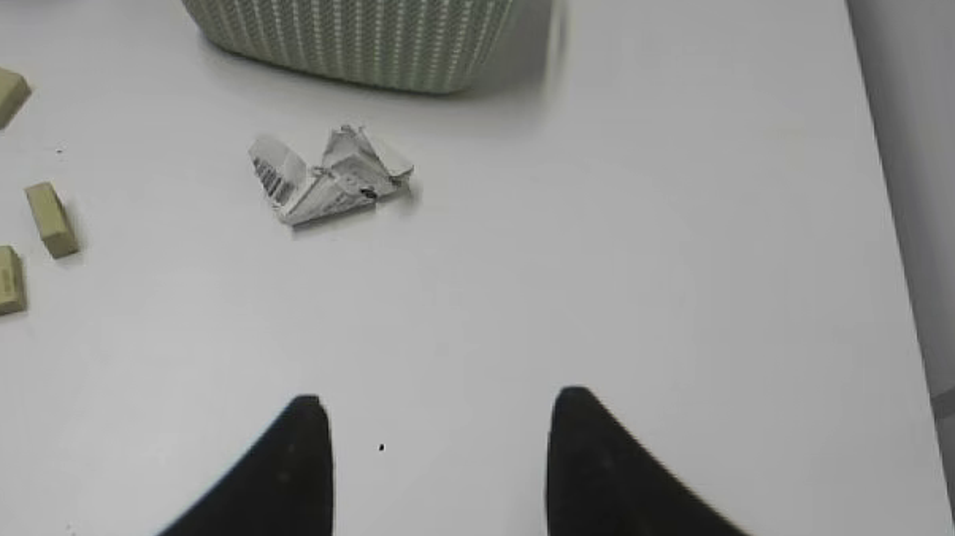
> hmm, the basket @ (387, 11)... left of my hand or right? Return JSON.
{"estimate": "left"}
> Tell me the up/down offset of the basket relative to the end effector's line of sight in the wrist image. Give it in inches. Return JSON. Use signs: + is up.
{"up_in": 1.4}
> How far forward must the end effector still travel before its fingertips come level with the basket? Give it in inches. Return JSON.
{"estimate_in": 12.6}
